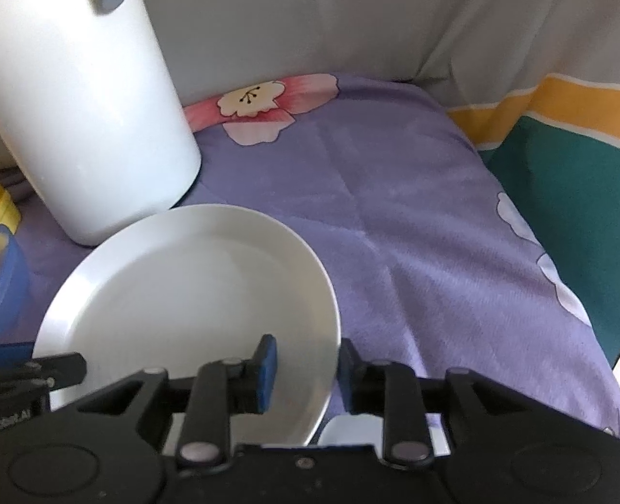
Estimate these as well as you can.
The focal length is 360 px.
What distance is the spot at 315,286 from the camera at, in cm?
Roughly 16 centimetres from the viewpoint.
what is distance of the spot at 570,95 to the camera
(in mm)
243 millimetres from the camera.
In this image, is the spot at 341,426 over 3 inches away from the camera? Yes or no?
Yes.
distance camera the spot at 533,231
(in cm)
I'd estimate 29 centimetres.
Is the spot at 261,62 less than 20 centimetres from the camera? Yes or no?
No.
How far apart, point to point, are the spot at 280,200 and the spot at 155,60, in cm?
About 14 centimetres, straight-line.
